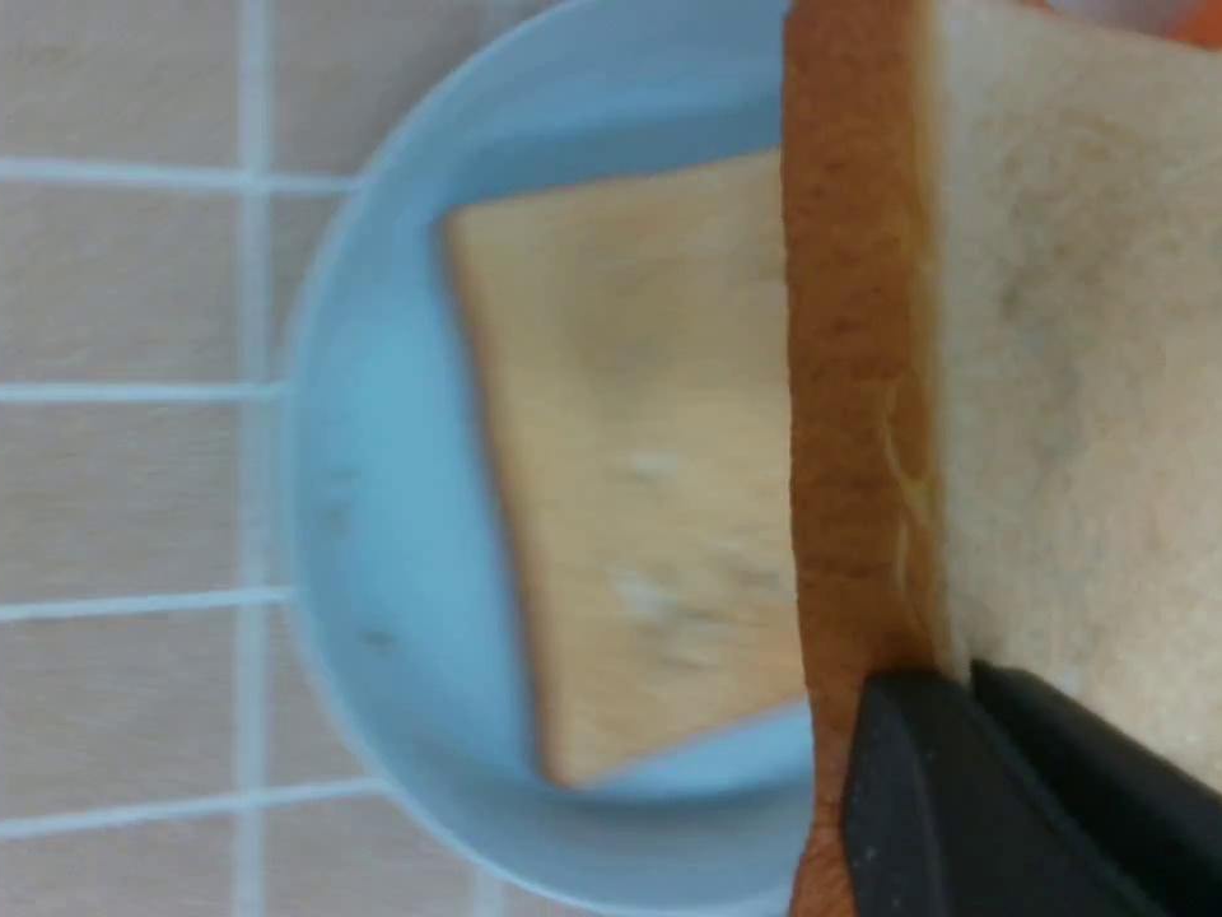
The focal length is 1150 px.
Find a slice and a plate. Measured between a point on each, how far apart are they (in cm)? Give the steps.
Slice: pixel (615, 271), depth ≈ 24.1 cm
Plate: pixel (626, 87), depth ≈ 24.6 cm
Gap in the image plane ≈ 4.0 cm
Depth gap = 24.6 - 24.1 = 0.5 cm
Distance = √(gap in the image plane² + depth gap²) = √(4.0² + 0.5²) = 4.0 cm
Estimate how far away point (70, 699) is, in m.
0.22
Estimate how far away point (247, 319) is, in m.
0.23
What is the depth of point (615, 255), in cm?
24.1
